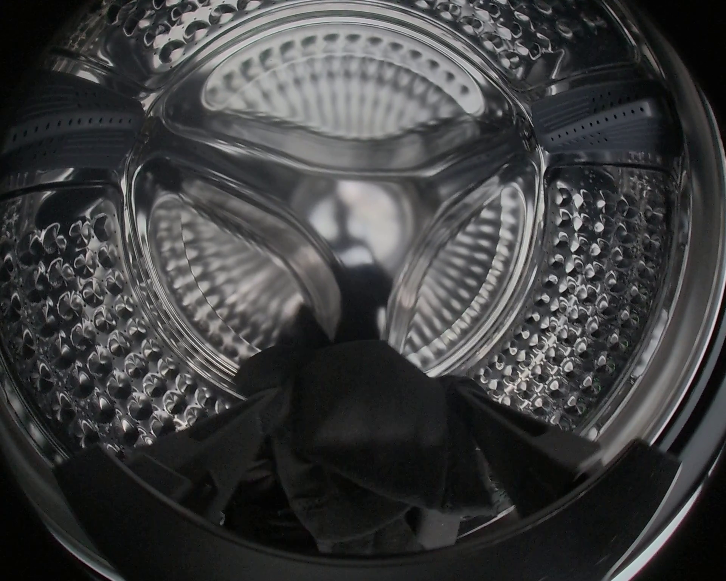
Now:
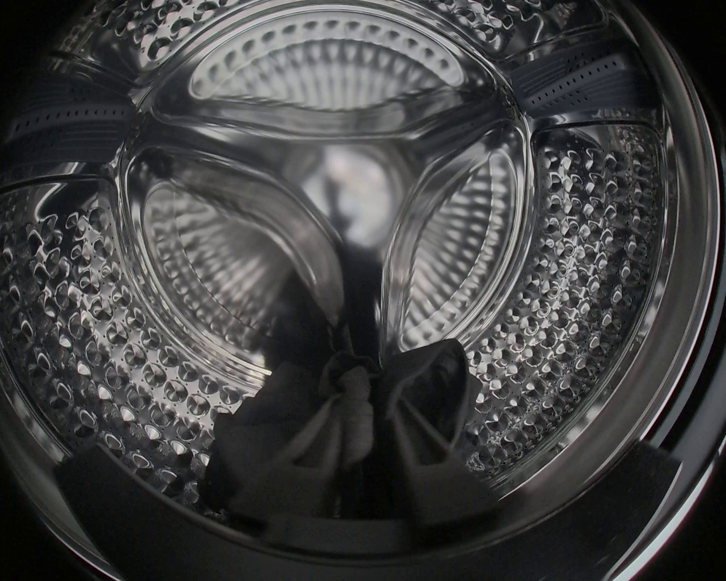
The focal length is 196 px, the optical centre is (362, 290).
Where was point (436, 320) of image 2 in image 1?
[435, 346]
